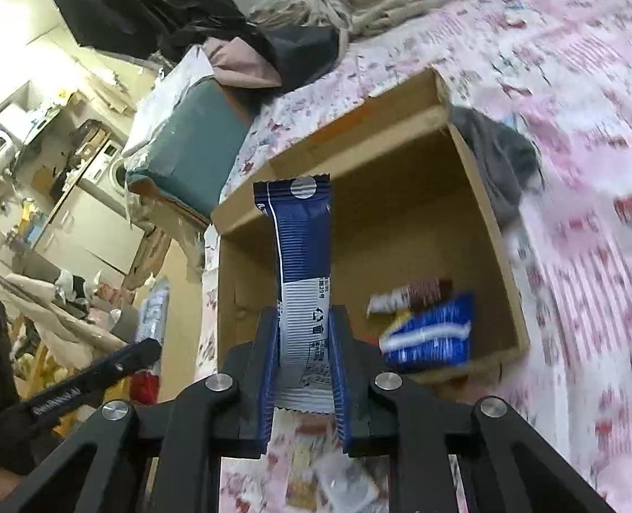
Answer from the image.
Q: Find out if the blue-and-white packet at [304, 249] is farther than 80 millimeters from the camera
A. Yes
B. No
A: A.
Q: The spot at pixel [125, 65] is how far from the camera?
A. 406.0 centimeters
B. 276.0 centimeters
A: B.
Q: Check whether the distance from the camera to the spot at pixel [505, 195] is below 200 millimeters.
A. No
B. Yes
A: A.
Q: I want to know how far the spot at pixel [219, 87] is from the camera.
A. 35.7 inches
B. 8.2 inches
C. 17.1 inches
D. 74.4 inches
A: A.
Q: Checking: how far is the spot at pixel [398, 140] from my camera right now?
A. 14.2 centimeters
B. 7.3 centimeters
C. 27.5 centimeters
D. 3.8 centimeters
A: C.
